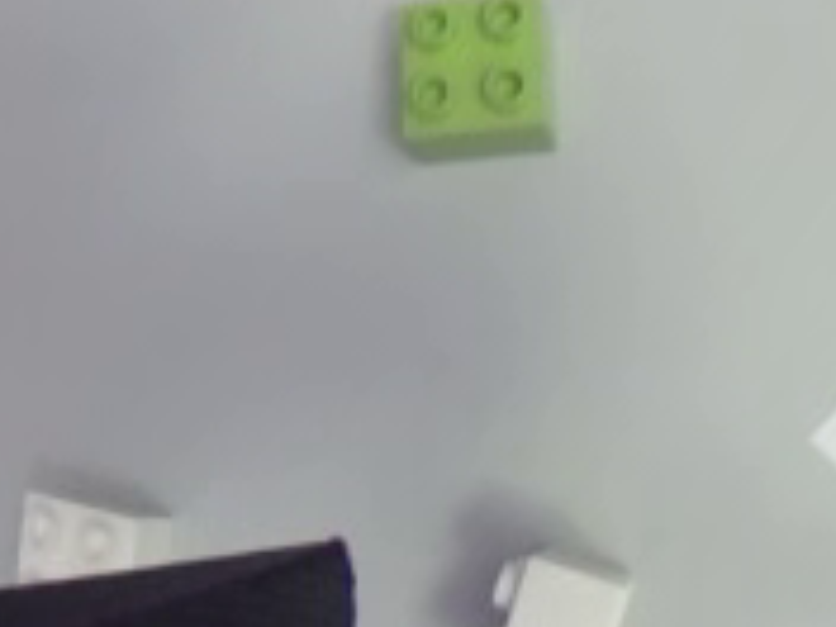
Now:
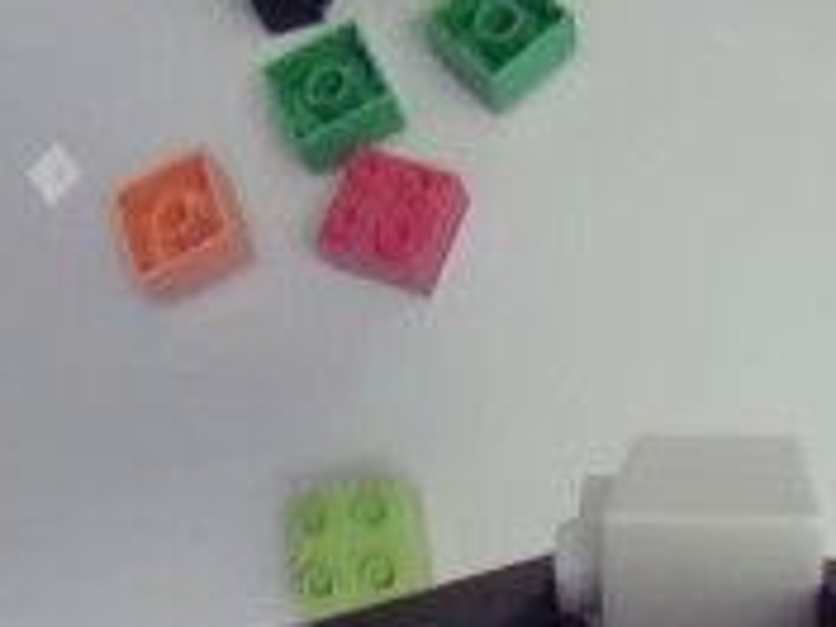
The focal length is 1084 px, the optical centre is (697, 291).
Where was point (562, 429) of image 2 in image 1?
out of view
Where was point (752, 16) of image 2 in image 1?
out of view
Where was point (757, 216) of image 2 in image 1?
out of view
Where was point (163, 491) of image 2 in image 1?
[251, 21]
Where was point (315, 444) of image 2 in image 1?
out of view
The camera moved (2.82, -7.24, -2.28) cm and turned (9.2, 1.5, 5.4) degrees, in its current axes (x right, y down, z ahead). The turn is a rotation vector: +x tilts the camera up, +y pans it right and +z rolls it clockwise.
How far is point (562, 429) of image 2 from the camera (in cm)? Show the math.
In image 1: out of view, so can't triangulate
Depth by eye ≈ 28.3 cm
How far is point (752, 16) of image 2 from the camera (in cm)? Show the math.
In image 1: out of view, so can't triangulate
Depth by eye ≈ 32.6 cm
